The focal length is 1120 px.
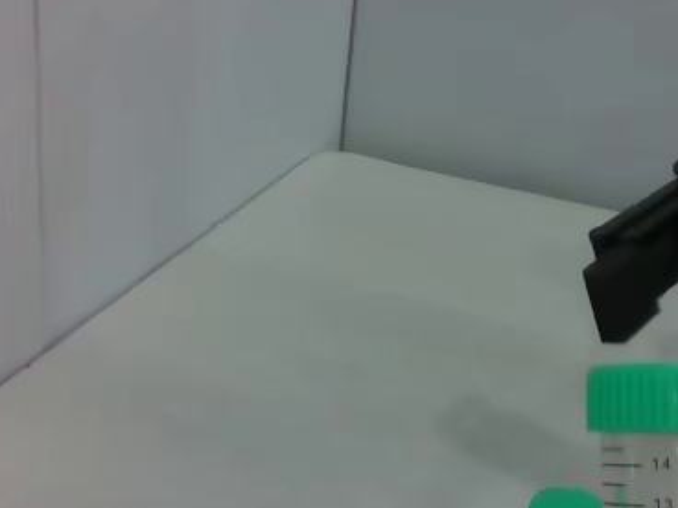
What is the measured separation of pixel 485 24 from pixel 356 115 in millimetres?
117

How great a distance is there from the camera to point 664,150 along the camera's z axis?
0.770 metres

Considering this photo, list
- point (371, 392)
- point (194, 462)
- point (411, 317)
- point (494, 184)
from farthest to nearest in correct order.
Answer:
point (494, 184)
point (411, 317)
point (371, 392)
point (194, 462)

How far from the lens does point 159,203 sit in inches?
23.95

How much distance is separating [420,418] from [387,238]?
206mm

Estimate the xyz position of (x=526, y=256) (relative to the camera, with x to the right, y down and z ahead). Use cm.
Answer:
(11.9, 0.2, 70.8)

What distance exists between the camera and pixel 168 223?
24.56 inches

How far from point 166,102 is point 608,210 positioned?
0.354m

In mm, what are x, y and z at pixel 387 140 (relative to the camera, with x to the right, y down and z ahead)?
(36, -84, 832)

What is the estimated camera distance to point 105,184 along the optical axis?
0.551 meters

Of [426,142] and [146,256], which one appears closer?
[146,256]

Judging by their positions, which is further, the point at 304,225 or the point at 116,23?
the point at 304,225

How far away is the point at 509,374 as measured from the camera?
0.570 metres

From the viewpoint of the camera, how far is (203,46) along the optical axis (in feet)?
1.993

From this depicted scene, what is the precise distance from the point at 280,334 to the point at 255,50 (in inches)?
7.19

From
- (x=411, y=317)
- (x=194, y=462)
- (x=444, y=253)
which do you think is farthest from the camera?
(x=444, y=253)

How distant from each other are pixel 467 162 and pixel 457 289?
18.9 centimetres

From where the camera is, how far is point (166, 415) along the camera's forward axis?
50.4 centimetres

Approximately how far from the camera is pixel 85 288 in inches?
22.09

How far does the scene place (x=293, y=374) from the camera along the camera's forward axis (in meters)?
0.547

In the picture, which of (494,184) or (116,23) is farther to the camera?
(494,184)

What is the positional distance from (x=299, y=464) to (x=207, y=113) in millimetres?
234

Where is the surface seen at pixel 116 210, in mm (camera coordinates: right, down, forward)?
(-110, -21, 567)
